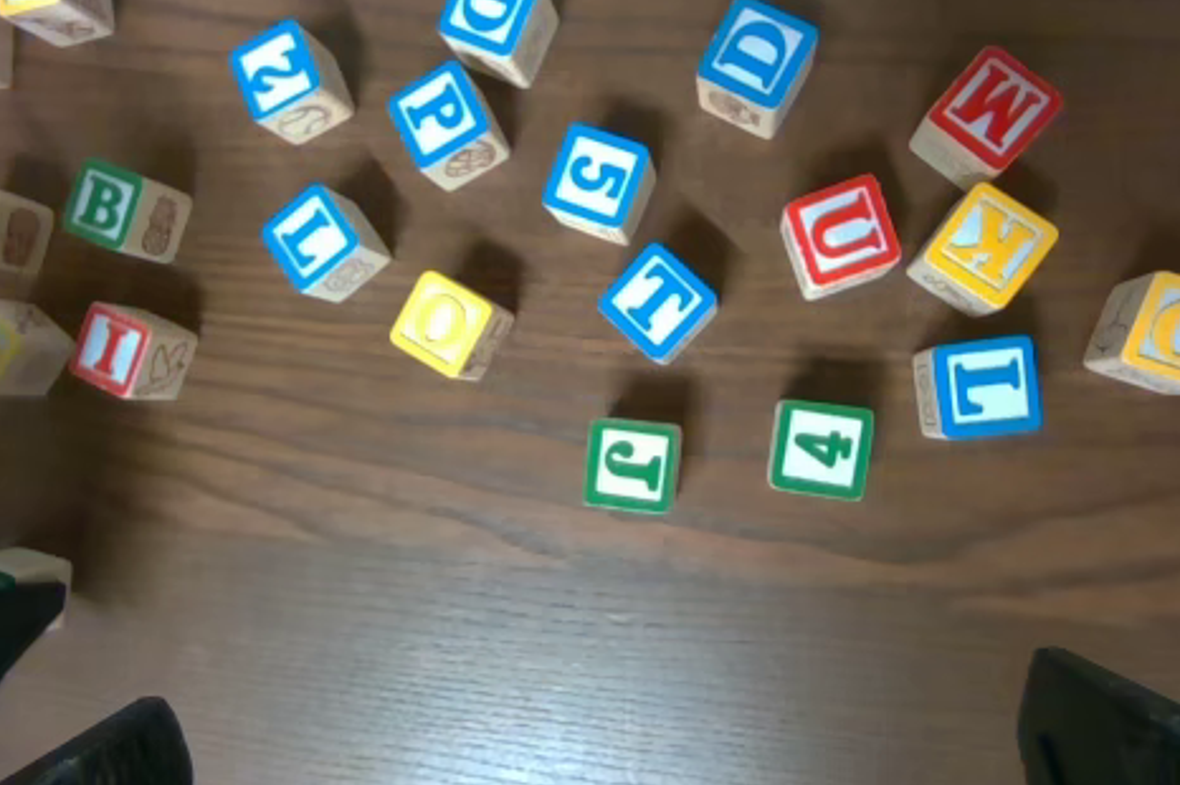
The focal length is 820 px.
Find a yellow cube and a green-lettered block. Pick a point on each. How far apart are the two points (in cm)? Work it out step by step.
Yellow cube: at (983, 254), depth ≈ 26.0 cm
Green-lettered block: at (636, 446), depth ≈ 28.3 cm
Difference across the image ≈ 12.5 cm
Depth difference = 28.3 - 26.0 = 2.3 cm
Total distance = √(difference across the image² + depth difference²) = √(12.5² + 2.3²) = 12.7 cm
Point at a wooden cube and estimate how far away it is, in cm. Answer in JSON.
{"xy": [6, 345], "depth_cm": 33.0}
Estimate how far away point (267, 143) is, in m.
0.337
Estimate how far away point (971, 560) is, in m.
0.292
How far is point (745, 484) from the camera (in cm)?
30.6
